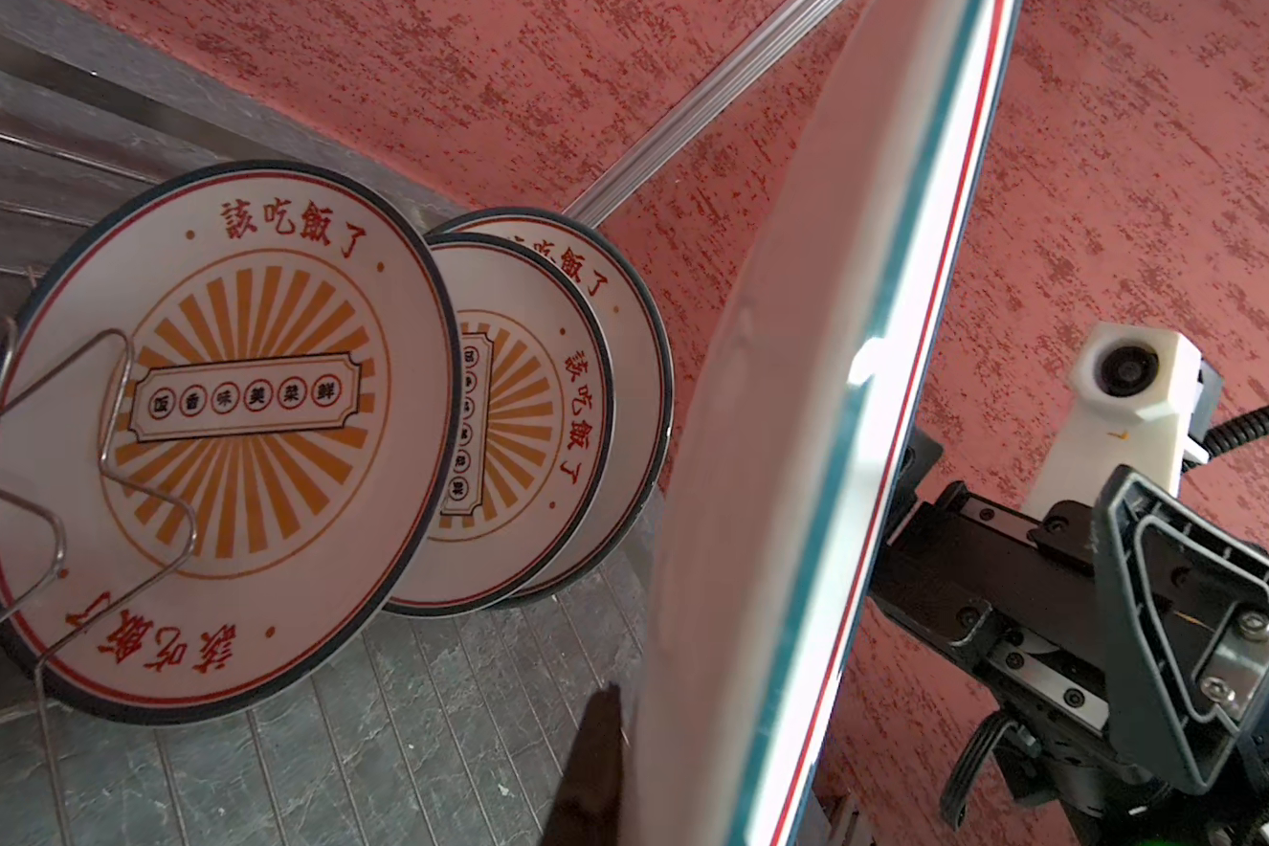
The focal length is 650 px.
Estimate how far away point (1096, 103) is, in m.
0.669
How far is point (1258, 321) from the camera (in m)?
0.589
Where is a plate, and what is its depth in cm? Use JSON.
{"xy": [267, 280], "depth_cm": 24.9}
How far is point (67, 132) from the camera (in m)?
0.365
